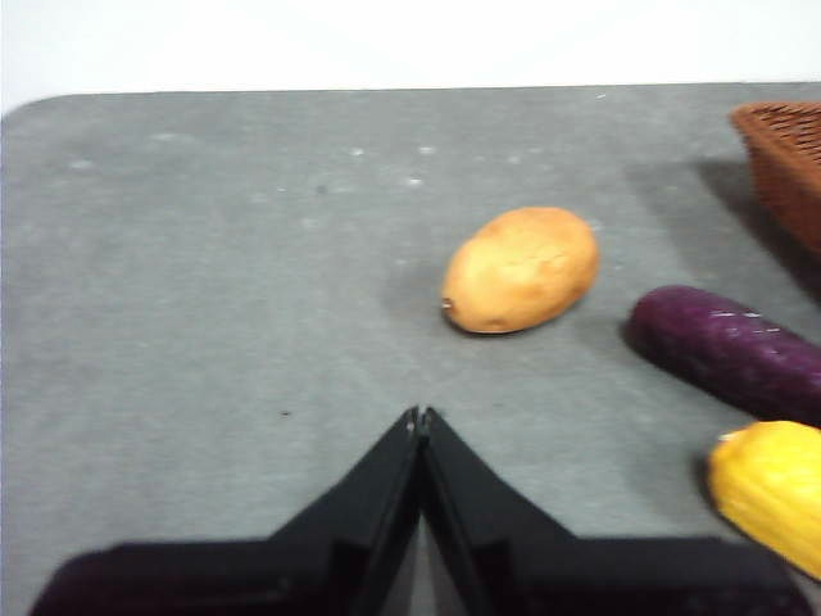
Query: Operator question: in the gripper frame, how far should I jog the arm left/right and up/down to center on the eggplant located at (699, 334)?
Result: 0.131 m to the right, 0.036 m down
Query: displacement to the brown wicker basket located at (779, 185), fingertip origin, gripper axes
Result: 0.241 m to the right, 0.012 m up, 0.282 m forward
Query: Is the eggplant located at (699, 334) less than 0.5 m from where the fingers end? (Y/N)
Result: Y
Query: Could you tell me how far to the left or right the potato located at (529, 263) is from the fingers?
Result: 0.055 m to the right
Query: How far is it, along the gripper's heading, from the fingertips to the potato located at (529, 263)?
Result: 0.166 m
